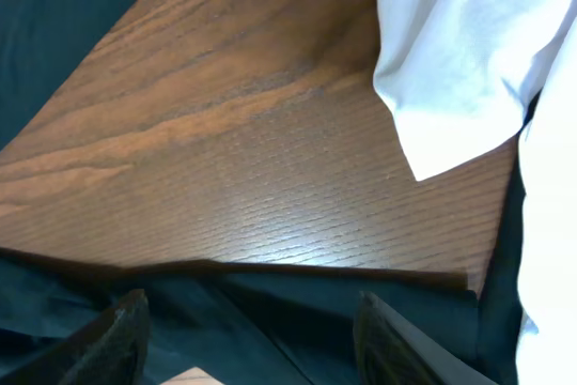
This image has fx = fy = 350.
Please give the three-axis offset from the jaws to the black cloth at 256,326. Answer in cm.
Right: 0 cm, down: 10 cm, forward: 10 cm.
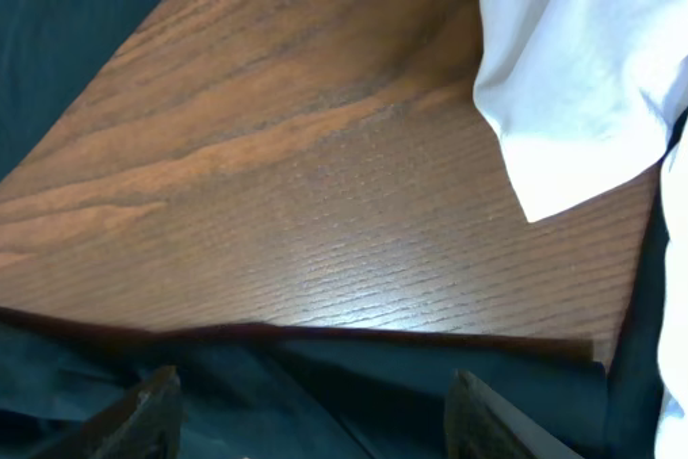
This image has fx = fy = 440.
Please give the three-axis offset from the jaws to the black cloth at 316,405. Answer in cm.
Right: 0 cm, down: 10 cm, forward: 10 cm.
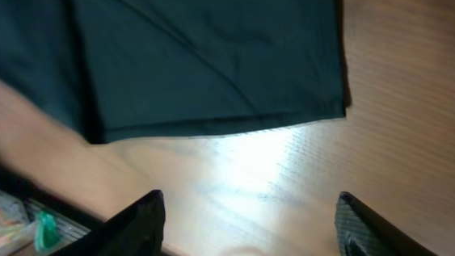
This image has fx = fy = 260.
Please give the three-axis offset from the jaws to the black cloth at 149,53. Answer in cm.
Left: 7 cm, up: 3 cm, forward: 12 cm.
